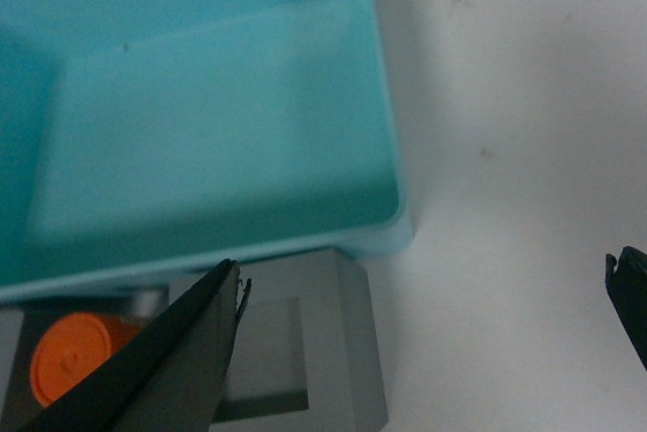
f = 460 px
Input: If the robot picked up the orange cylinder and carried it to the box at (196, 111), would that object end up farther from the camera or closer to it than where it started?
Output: Farther
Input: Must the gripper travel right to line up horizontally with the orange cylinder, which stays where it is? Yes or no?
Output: No
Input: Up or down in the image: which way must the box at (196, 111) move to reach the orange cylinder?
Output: Down
